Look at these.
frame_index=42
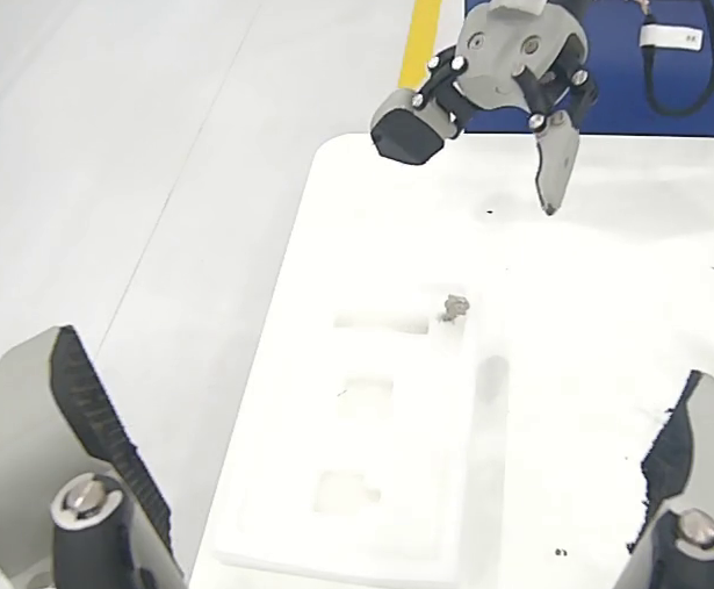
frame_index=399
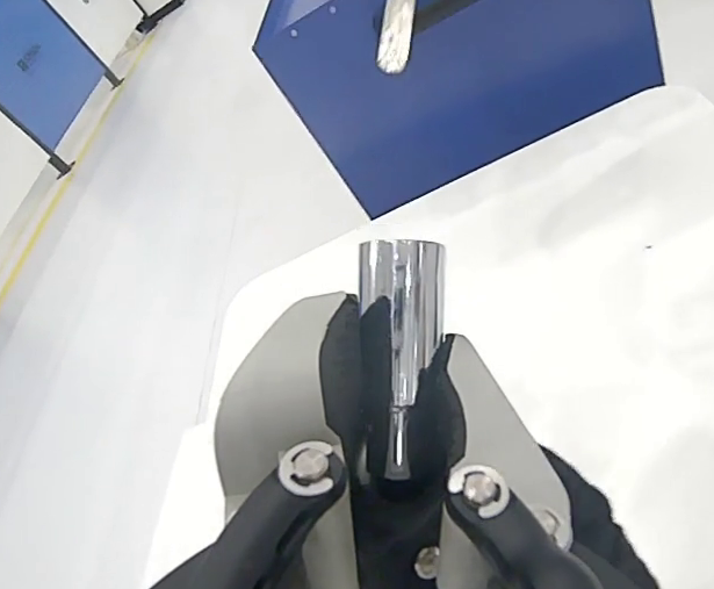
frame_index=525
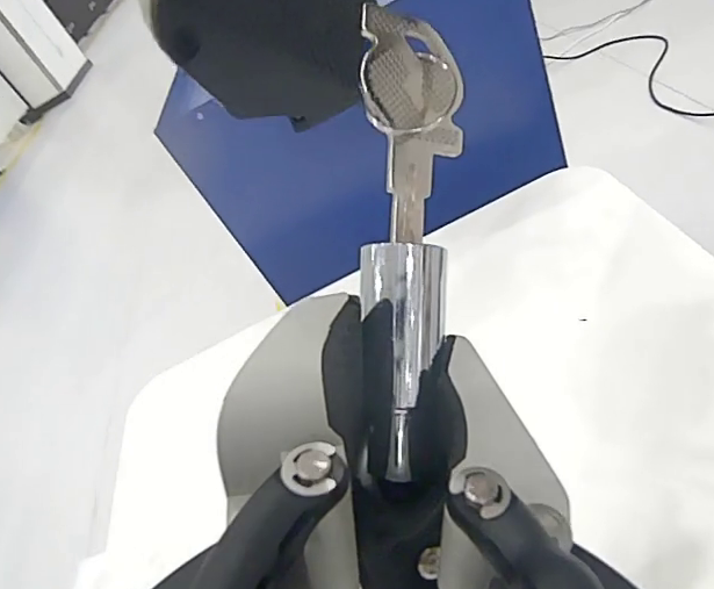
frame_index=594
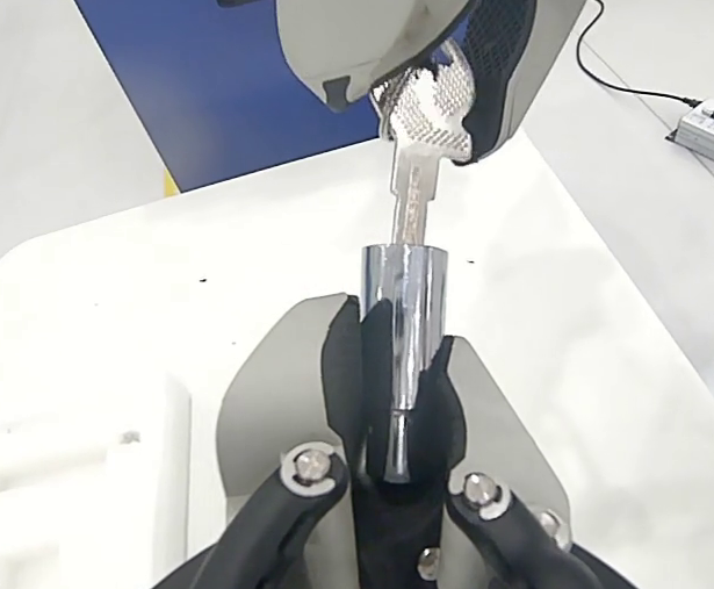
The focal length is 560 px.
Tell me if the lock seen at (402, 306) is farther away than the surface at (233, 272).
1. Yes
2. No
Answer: 2.
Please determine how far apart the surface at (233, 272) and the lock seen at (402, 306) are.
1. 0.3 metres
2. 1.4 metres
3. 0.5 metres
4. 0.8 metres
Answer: 3.
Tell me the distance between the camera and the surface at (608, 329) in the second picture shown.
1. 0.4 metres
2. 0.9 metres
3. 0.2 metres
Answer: 1.
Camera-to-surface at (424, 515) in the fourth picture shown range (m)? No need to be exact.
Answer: 0.1 metres
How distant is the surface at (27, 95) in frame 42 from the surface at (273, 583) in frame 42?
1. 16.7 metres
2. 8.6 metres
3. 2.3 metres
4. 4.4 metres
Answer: 3.
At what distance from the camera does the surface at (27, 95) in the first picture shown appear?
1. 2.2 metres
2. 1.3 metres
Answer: 1.
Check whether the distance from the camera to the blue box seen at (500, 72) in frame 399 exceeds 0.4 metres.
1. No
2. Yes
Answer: 2.
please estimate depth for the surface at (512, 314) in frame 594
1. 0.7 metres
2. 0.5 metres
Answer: 2.
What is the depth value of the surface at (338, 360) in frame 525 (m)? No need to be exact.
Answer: 0.1 metres
